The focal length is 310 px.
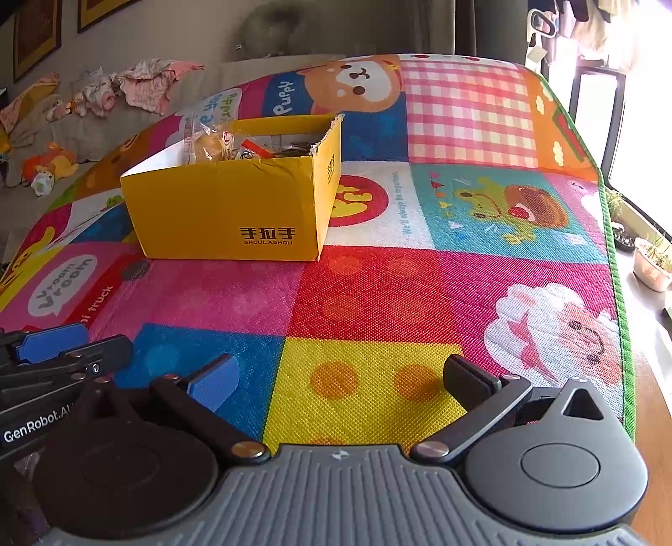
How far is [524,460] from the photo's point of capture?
47 mm

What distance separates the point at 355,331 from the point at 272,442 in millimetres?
79

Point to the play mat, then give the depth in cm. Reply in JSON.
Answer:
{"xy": [420, 294], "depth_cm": 20.4}

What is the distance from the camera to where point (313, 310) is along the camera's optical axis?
0.629 feet

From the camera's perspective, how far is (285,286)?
0.687 feet

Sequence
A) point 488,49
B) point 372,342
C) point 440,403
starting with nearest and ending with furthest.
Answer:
point 440,403
point 372,342
point 488,49

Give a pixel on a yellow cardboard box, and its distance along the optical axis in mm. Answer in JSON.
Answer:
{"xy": [229, 209], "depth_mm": 203}

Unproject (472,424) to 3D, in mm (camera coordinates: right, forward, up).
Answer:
(31, 65, -34)

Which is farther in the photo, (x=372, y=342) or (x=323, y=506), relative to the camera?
(x=372, y=342)

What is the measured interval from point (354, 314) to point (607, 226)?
343mm

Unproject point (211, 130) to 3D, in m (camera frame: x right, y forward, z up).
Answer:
(-0.138, 0.284, 0.161)

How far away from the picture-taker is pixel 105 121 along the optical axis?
947 millimetres

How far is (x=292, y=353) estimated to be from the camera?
16.6 cm

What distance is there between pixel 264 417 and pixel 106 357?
9.5cm

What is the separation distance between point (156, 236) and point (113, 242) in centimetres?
9.4

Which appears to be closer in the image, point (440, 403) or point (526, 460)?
point (526, 460)

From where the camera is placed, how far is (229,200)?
0.199m

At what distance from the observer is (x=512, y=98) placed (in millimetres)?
359

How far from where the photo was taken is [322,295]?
202mm
